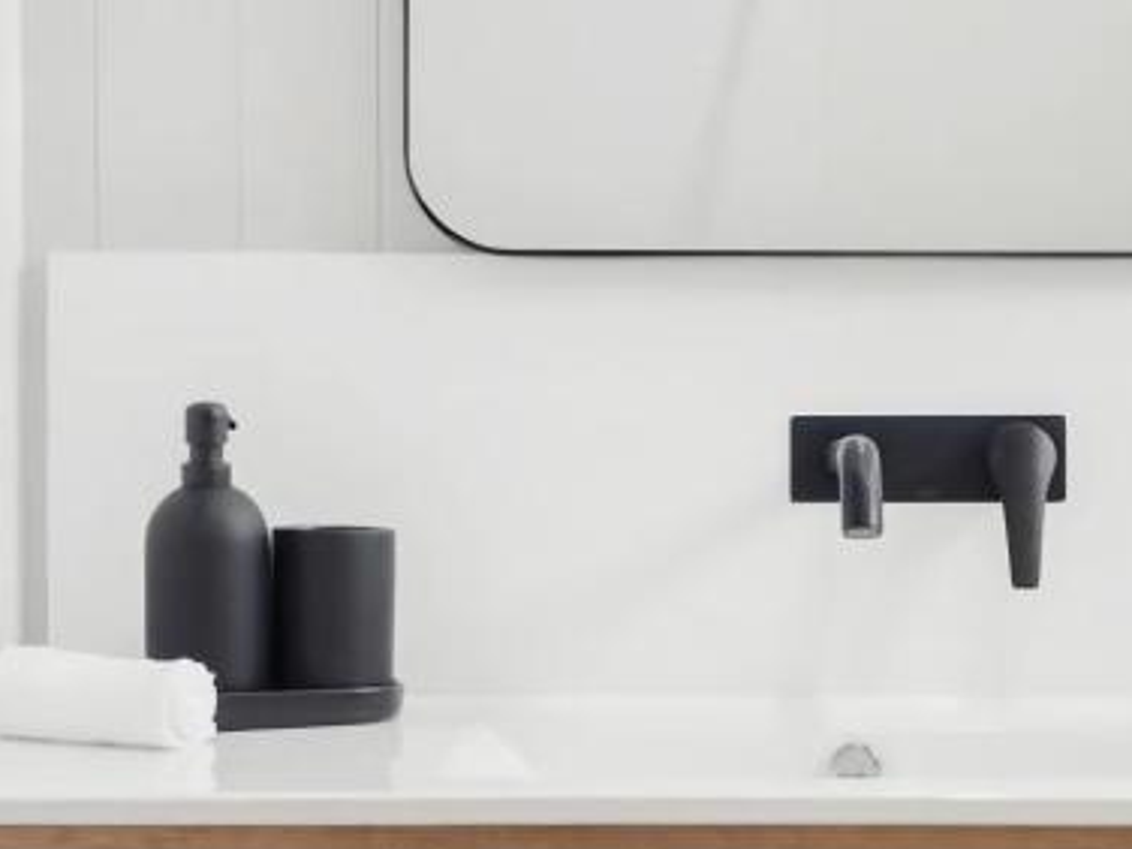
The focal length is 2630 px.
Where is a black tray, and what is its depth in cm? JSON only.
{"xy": [308, 709], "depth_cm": 170.3}
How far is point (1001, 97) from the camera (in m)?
1.846
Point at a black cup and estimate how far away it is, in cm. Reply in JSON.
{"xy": [332, 606], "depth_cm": 172.2}
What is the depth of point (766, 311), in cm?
185.6
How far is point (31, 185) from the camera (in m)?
1.878
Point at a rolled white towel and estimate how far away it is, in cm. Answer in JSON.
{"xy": [97, 699], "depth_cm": 160.6}
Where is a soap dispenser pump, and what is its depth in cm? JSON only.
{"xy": [209, 564], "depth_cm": 169.9}
